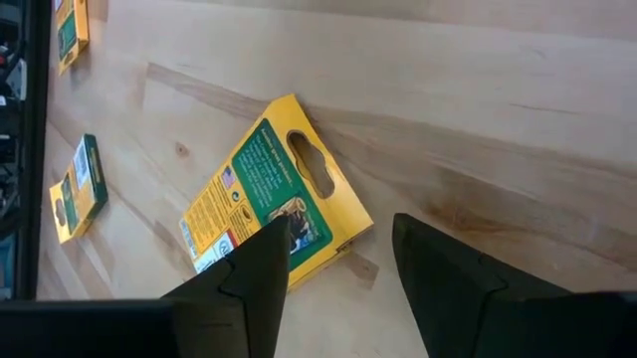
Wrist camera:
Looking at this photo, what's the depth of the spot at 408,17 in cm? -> 11.1
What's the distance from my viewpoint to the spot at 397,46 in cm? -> 11.4
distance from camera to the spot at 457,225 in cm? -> 10.3
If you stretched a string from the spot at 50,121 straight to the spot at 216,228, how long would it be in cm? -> 41.7
